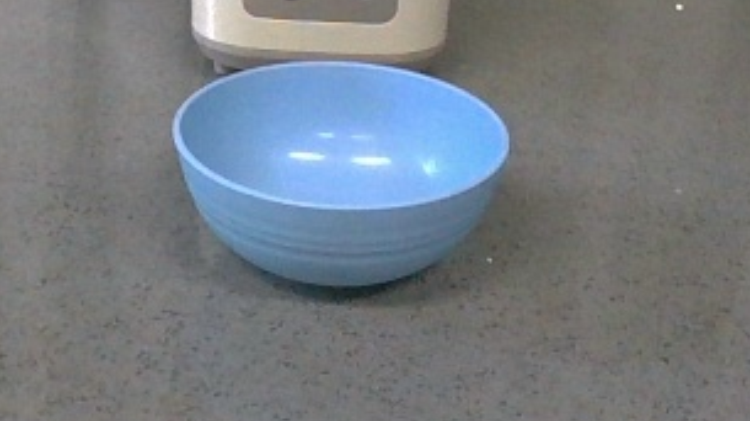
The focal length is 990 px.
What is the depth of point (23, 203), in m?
0.444
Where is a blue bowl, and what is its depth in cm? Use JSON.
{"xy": [343, 173], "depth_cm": 46.0}
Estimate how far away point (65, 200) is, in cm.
44.8
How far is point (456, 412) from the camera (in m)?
0.333
